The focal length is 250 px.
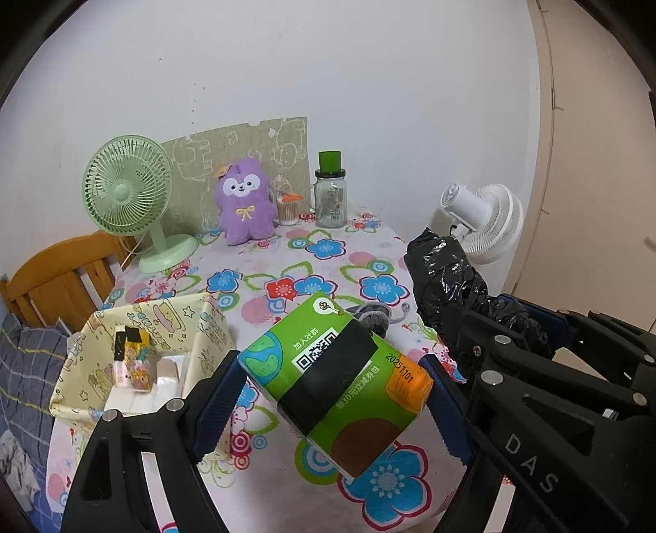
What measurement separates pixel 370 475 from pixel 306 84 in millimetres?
781

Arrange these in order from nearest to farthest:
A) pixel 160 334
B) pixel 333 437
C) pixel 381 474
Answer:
pixel 333 437
pixel 381 474
pixel 160 334

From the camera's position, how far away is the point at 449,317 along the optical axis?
0.12 meters

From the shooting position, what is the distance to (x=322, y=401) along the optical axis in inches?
3.62

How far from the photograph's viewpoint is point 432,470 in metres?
0.18

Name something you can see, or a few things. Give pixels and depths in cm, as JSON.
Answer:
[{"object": "QR code", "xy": [316, 351], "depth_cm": 10.4}, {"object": "flowered tablecloth", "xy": [320, 246], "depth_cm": 53.4}, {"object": "purple plush animal", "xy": [246, 205], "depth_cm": 53.8}]

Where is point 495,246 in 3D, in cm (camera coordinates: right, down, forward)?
(48.9, -12.0, 62.7)

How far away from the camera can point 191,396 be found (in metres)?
0.07

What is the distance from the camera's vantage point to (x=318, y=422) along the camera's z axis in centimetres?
8.7

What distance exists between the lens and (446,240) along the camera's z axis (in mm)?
145

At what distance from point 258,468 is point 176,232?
0.67 meters

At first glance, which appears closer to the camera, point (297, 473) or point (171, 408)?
point (171, 408)

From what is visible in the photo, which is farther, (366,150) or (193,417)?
(366,150)

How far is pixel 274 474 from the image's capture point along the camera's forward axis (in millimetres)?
183

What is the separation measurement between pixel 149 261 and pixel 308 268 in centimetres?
39.5

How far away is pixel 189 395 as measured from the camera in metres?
0.07

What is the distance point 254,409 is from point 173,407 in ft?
0.66

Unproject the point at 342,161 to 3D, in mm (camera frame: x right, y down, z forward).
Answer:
(35, -358, 662)
